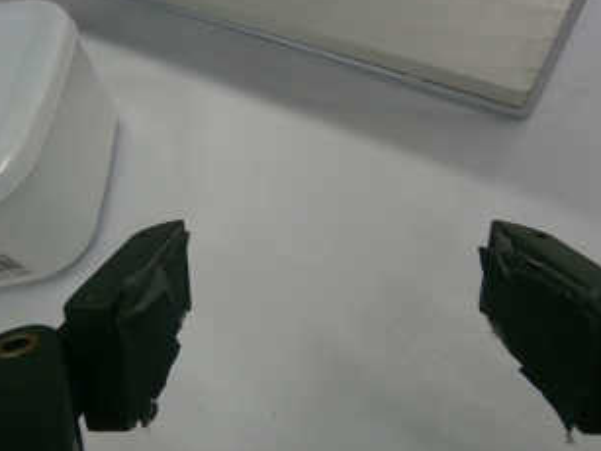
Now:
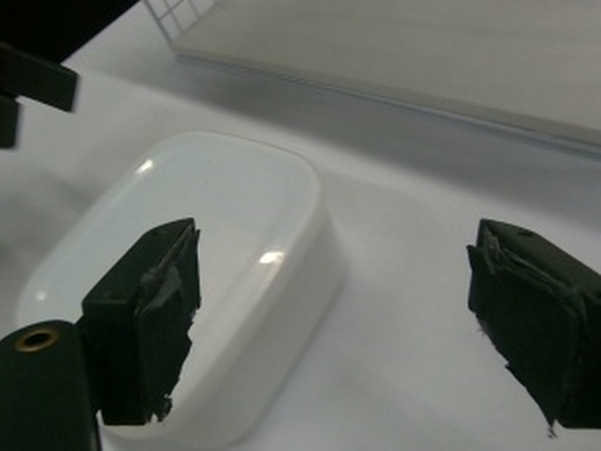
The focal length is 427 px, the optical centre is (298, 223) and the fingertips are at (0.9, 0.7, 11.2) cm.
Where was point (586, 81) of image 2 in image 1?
[452, 29]
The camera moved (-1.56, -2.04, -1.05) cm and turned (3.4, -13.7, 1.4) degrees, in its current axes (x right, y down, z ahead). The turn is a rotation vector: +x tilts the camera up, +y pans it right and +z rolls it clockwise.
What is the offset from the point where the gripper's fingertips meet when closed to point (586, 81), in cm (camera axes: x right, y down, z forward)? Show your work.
In image 1: (452, 29)
Lens distortion: small
Corrected for the turn = (452, 29) rotated by (-3.4, 13.7, -1.4) degrees = (569, 32)
Shift in y = 32 - 81 = -49 px
Pixels from centre = 32 - 223 = -191 px
Depth = (focal length * move down - pixels from centre * move ahead) / shift = (427 * (-2.04) - (-191) * (-1.05)) / (-49) = (-871.08 - 200.55) / (-49) = -1071.63 / (-49) = 21.9 cm
Right of the camera = (x - centre x) * depth / focal length = (586 - 298) * 21.9 / 427 = 14.8 cm
Down from the camera = (y - centre y) * depth / focal length = (81 - 223) * 21.9 / 427 = -7.3 cm
Offset = (right, down, depth) - fingertips = (14.8, -7.3, 21.9) - (0.9, 0.7, 11.2) = (13.9, -8.0, 10.7) cm
Would the fingertips close on that exact spot? no
